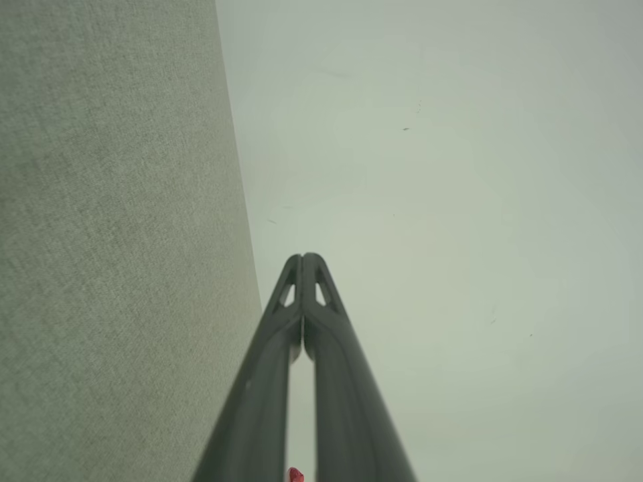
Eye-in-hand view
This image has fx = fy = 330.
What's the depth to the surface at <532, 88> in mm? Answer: ~445 mm
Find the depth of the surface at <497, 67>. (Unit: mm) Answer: ~440 mm
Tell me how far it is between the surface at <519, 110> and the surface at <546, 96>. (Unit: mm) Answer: ~36 mm
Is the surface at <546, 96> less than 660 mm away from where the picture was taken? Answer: yep
